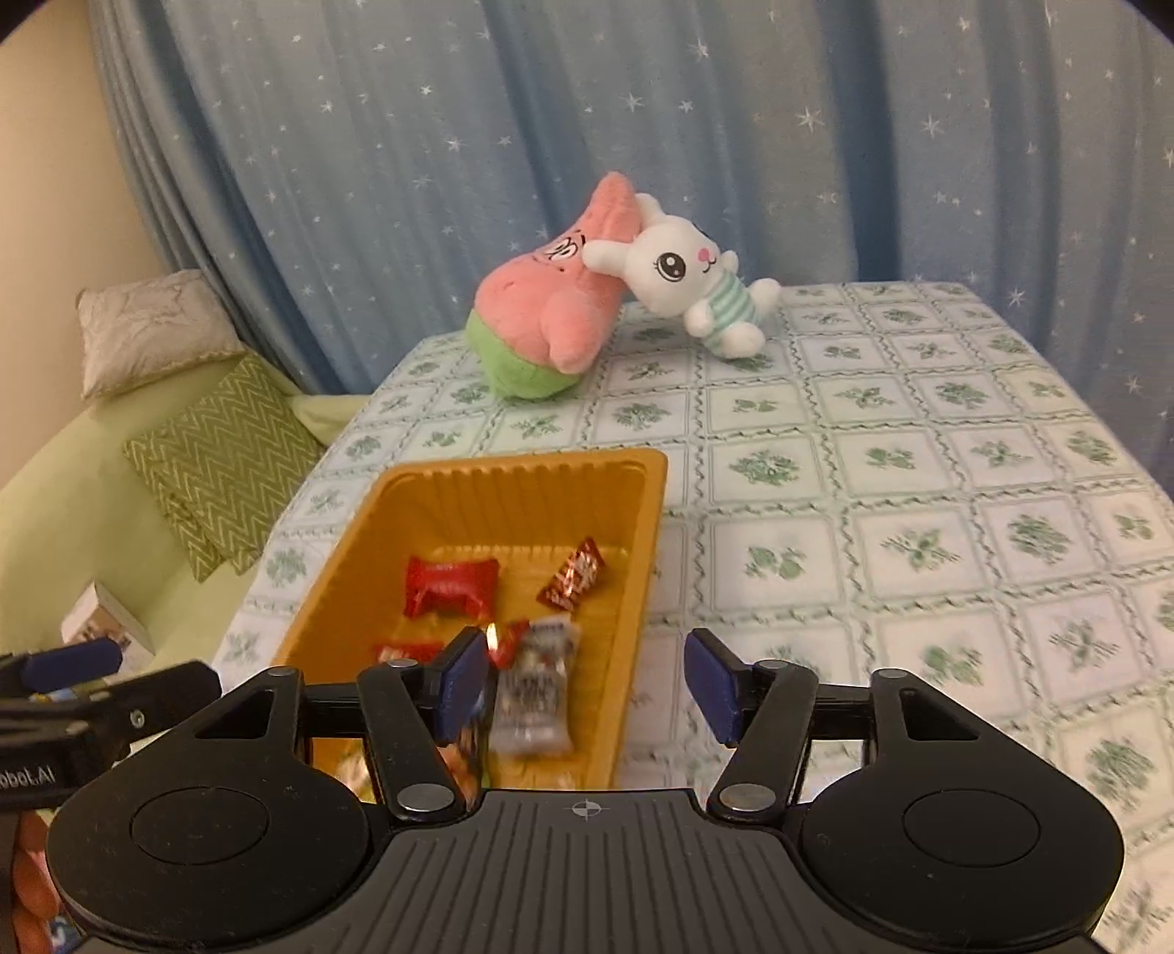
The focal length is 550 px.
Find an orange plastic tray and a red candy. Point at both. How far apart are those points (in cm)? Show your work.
Orange plastic tray: at (523, 511), depth ≈ 37.5 cm
Red candy: at (446, 588), depth ≈ 33.9 cm
Gap across the image ≈ 6.7 cm
Depth gap = 37.5 - 33.9 = 3.6 cm
Total distance = √(gap across the image² + depth gap²) = √(6.7² + 3.6²) = 7.6 cm
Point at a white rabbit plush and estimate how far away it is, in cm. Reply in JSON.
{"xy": [674, 269], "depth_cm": 45.7}
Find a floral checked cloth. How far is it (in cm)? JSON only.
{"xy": [890, 488], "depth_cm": 34.2}
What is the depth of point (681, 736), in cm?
26.4
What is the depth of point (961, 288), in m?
0.55
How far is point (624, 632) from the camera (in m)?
0.25
